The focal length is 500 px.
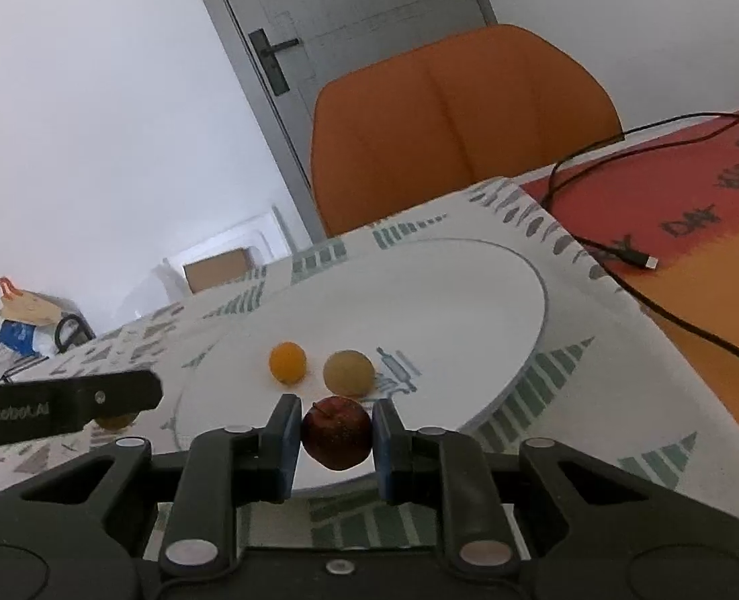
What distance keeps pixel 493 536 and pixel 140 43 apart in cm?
185.5

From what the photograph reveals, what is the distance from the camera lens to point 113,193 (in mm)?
1667

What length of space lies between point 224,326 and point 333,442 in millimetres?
334

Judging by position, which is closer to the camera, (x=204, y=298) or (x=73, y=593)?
(x=73, y=593)

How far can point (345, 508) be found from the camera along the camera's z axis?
21.2cm

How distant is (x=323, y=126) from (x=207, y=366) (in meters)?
0.52

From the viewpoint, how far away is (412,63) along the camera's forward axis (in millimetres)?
754

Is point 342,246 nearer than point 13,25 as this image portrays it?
Yes

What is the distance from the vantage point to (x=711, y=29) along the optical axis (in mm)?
612

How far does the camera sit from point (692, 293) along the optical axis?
0.25 m

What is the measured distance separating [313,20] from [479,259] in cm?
150.4

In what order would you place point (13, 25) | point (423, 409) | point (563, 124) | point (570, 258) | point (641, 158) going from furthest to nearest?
point (13, 25)
point (563, 124)
point (641, 158)
point (570, 258)
point (423, 409)

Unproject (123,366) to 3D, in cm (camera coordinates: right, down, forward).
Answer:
(-23.9, 6.6, 44.7)

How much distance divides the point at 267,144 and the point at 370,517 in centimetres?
160.5

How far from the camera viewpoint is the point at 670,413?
177mm

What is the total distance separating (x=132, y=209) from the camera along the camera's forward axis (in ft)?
5.58

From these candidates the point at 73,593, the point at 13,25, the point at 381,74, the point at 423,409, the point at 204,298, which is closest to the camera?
the point at 73,593

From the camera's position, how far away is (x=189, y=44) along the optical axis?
147.5 centimetres

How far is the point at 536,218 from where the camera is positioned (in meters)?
0.36

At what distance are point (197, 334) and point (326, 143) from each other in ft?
1.28

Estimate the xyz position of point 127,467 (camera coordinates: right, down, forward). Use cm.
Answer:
(-4.1, 2.9, 7.6)

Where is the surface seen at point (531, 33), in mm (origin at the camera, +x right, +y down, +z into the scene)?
(267, -426, 702)

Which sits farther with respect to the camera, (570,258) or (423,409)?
(570,258)
